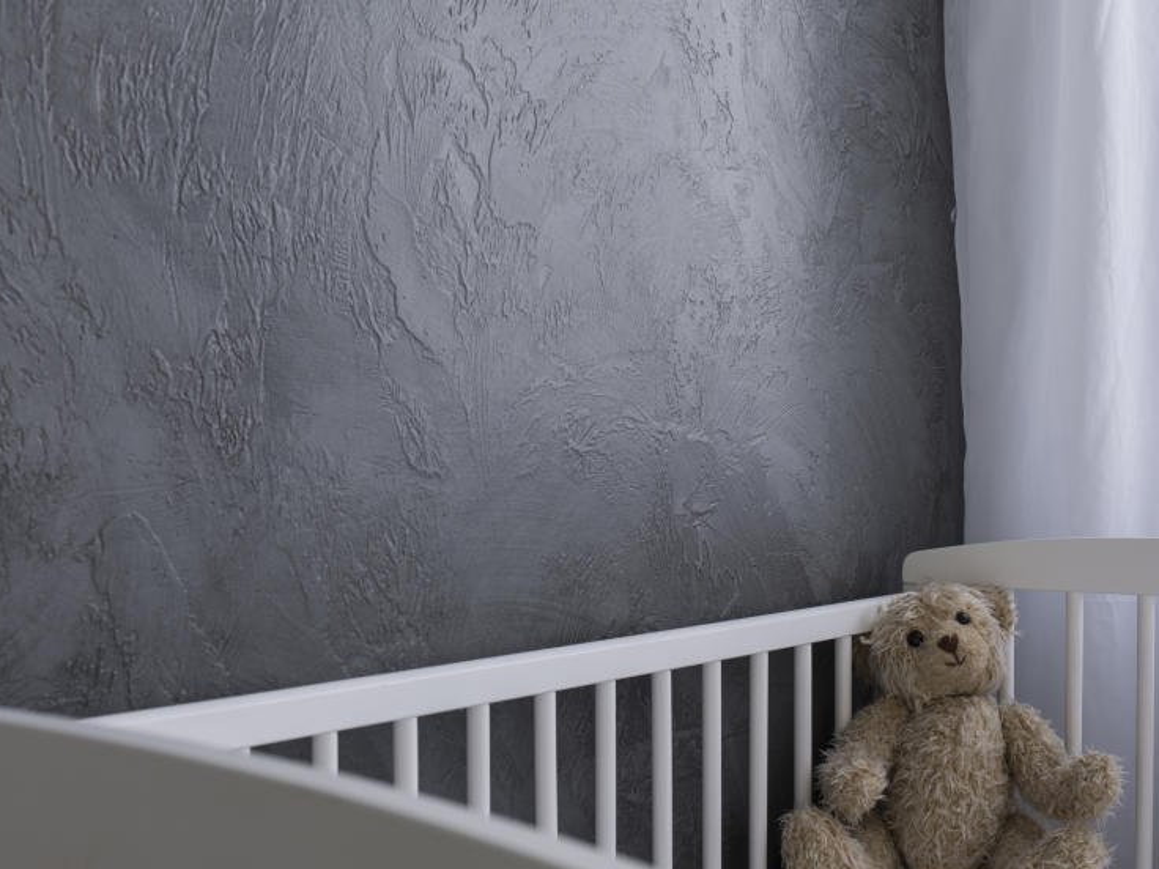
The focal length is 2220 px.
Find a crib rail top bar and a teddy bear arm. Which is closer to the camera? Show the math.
Crib rail top bar: pixel (487, 679), depth ≈ 167.4 cm
Teddy bear arm: pixel (860, 761), depth ≈ 196.3 cm
Compare the depths: 167.4 < 196.3
Closer: crib rail top bar
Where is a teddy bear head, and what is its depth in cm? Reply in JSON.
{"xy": [942, 643], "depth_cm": 200.2}
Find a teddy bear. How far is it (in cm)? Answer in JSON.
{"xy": [951, 773], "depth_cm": 198.4}
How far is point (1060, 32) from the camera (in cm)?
224.1
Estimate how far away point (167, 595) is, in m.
1.579
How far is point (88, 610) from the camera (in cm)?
154.1
